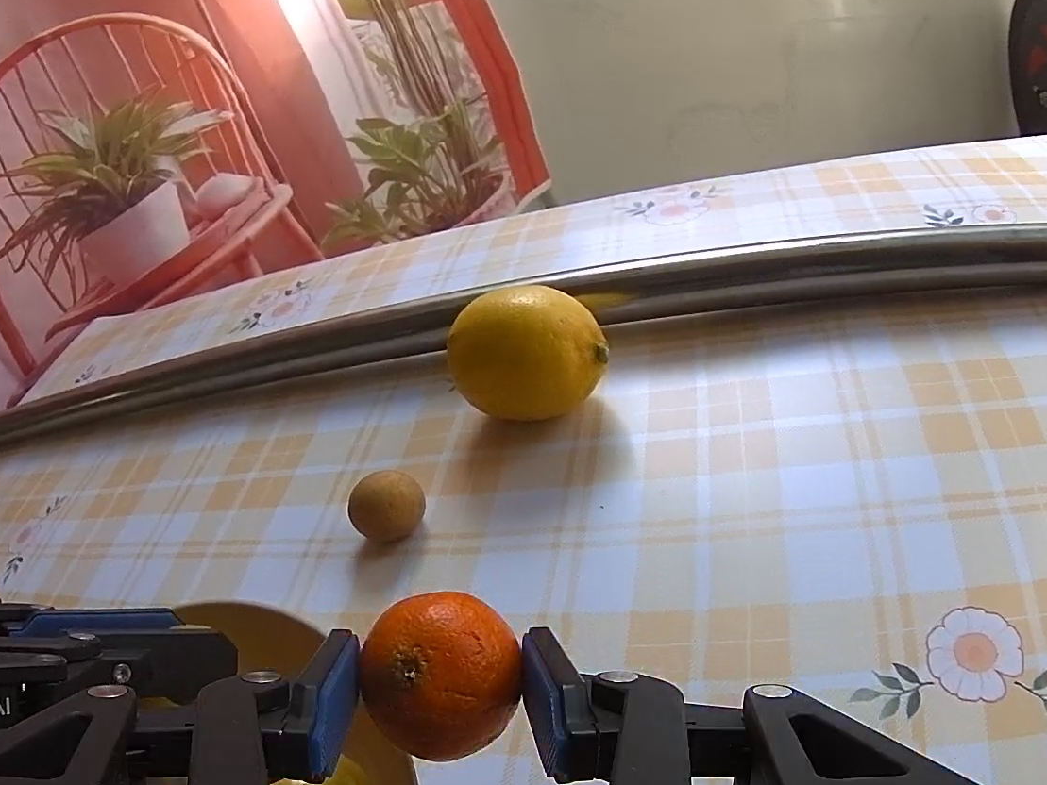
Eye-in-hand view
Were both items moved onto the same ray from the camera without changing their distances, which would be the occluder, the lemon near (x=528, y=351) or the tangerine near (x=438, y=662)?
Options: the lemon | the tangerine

the tangerine

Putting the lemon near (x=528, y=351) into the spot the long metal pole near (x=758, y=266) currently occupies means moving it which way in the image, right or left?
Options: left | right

right

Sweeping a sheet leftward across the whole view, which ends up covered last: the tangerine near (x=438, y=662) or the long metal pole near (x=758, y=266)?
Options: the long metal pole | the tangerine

the tangerine

